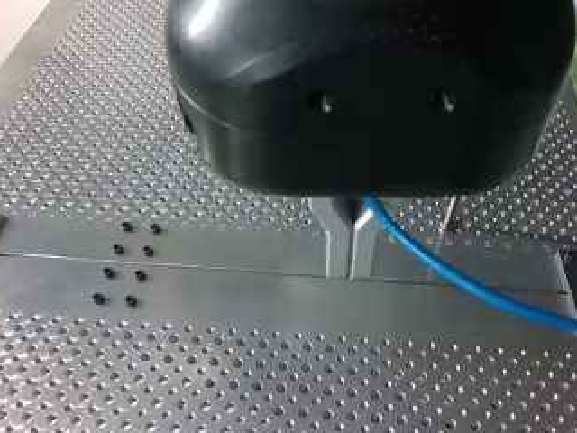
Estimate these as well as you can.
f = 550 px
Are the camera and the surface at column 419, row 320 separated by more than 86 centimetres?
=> no
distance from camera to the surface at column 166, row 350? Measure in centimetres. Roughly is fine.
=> About 48 centimetres.
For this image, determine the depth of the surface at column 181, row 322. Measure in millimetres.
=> It's 503 millimetres away.
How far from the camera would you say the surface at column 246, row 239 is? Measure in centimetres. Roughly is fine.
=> Close to 57 centimetres.
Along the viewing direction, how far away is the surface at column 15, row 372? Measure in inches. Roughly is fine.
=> I'd say 19 inches.
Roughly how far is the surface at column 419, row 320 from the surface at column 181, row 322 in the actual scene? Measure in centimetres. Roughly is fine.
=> It's about 22 centimetres.
